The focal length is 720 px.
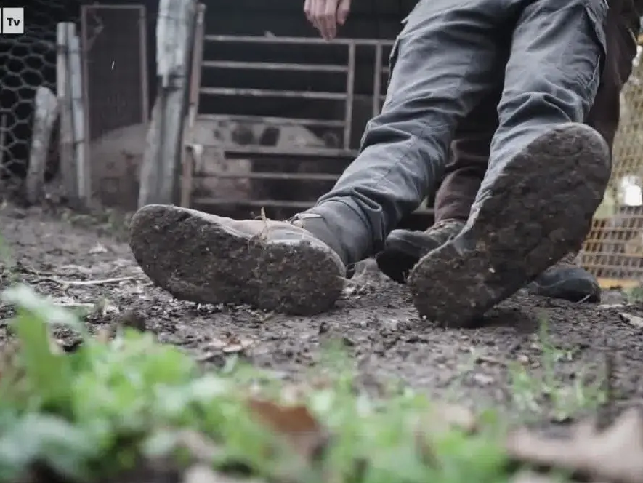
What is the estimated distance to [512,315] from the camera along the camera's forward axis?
1.35 metres

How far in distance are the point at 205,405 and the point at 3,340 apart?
69cm

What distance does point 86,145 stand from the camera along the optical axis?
153 inches

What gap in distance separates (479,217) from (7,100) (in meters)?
3.82

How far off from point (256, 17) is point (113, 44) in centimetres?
100

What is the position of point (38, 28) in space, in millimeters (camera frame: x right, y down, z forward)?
(-1651, -1246, 4276)

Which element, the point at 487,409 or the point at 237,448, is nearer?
the point at 237,448

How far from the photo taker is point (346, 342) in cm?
111

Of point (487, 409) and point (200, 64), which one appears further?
point (200, 64)

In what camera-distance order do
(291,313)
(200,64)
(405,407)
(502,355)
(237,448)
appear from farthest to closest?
(200,64), (291,313), (502,355), (405,407), (237,448)

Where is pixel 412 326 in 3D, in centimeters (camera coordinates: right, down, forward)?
(16, 15, 125)

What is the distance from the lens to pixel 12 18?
4172 mm

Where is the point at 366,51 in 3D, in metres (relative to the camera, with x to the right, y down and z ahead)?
(0.29, -1.22, 4.61)

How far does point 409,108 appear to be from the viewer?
4.99 ft

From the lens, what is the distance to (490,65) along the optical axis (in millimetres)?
1619

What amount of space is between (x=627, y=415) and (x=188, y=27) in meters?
3.45

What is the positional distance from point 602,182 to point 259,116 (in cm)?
360

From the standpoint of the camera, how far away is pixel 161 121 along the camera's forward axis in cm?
375

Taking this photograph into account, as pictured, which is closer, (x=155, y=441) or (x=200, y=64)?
(x=155, y=441)

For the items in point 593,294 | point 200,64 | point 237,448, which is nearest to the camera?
point 237,448

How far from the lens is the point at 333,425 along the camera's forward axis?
2.04ft

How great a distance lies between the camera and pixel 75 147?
391cm

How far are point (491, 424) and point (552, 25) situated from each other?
1033 mm
